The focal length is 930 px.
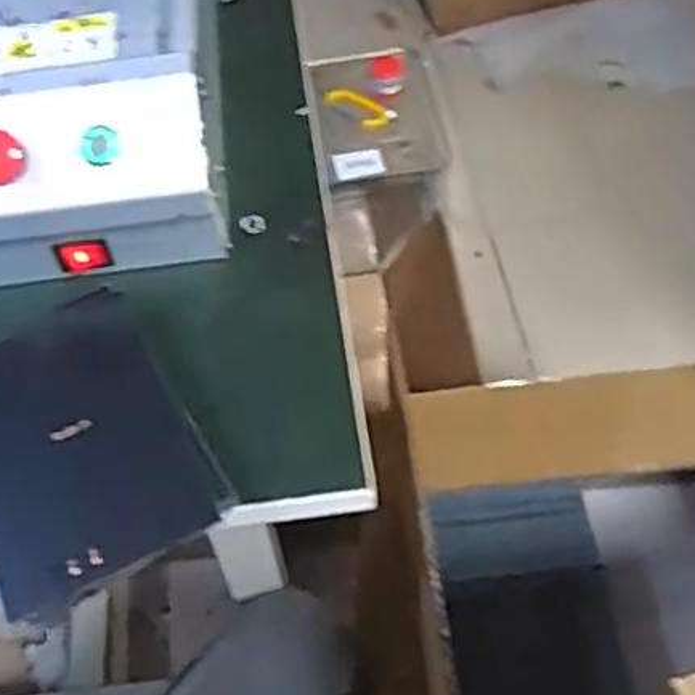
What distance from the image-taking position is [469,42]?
5.738 ft

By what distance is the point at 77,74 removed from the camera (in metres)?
0.469

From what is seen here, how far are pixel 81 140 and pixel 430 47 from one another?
1387 mm

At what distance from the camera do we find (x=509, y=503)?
86.0 centimetres

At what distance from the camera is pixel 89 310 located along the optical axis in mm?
520

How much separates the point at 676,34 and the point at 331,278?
1437 millimetres

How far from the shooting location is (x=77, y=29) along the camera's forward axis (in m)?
0.484

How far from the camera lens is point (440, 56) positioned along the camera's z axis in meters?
1.726

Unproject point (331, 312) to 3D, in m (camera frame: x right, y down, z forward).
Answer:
(-0.010, -0.023, 0.530)

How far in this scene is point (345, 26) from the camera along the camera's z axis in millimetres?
1791

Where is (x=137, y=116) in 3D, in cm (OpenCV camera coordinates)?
(-10.9, -12.0, 46.4)

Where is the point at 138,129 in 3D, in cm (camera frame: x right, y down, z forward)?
(-10.8, -11.3, 46.5)

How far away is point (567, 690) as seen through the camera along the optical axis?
76.9cm

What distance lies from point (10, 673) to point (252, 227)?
848 millimetres

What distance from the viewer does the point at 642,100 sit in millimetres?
1687
